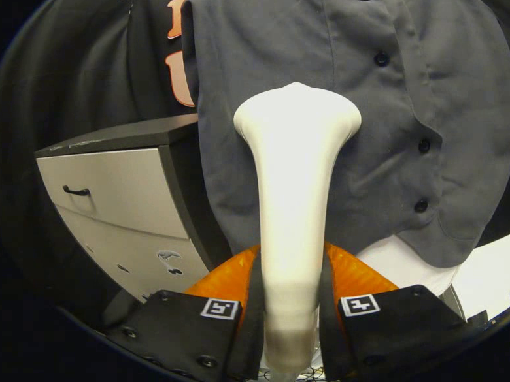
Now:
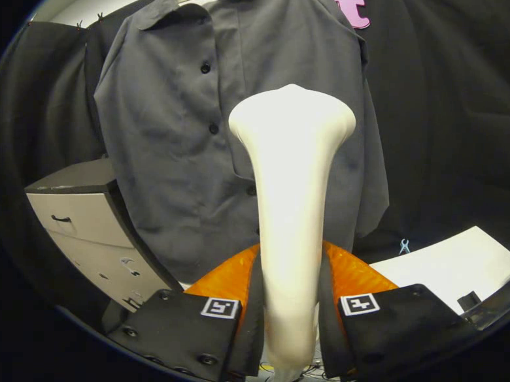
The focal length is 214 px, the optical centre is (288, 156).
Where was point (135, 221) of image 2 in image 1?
[216, 195]
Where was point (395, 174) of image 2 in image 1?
hidden
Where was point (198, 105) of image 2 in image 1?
[361, 28]
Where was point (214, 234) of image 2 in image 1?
[349, 217]
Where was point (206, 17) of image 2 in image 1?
out of view
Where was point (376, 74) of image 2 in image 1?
hidden
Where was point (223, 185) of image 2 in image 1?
[389, 141]
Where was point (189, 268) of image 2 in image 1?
hidden
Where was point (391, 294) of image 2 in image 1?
on the gripper
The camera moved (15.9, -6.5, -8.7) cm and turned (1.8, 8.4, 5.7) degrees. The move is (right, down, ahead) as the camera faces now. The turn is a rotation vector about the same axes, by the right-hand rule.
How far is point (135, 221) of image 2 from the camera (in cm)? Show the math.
In image 1: (216, 195)
Lens distortion: too large to triangulate
Depth ≈ 28.3 cm
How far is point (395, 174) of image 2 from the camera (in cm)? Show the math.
In image 1: hidden, so can't triangulate
Depth ≈ 101.3 cm
